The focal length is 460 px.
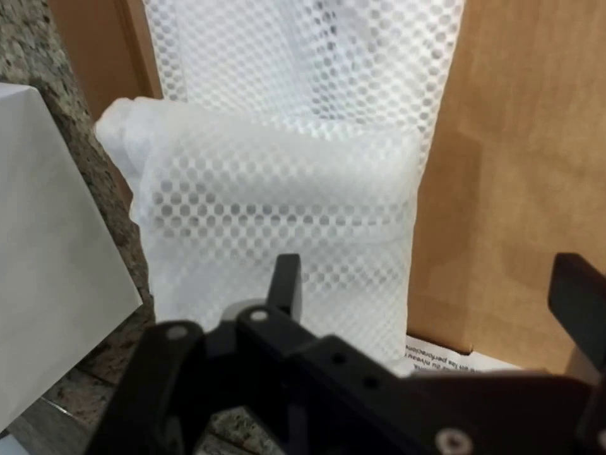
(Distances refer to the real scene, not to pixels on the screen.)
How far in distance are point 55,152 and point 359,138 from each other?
292 mm

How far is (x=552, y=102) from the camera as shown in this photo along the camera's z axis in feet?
0.642

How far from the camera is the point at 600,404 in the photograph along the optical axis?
0.242 ft

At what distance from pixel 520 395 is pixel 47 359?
43.6cm

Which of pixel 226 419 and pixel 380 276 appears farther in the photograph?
pixel 226 419

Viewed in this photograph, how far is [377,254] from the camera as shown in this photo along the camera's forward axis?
8.45 inches

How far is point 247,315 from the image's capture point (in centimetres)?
11.7

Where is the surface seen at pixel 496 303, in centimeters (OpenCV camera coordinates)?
(11.8, 4.6, 27.2)

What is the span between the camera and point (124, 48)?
298mm

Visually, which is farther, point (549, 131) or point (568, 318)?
point (549, 131)

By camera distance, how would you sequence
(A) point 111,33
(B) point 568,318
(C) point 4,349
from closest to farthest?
(B) point 568,318
(A) point 111,33
(C) point 4,349

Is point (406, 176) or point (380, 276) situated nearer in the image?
point (406, 176)

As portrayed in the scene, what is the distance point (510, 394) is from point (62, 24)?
28.6cm

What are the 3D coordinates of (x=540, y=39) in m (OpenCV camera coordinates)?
(0.098, -0.078, 0.184)

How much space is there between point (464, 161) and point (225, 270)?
0.130m

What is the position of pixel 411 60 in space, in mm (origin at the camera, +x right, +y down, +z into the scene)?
(47, -71, 195)

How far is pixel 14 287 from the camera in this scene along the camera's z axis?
38.8 centimetres

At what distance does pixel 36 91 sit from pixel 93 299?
0.189 metres

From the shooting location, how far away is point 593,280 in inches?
5.15

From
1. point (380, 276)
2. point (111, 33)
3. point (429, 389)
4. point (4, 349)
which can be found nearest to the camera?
point (429, 389)

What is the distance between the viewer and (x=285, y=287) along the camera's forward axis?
5.26 inches

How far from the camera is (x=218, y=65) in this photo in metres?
0.248

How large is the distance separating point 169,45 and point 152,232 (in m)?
0.112
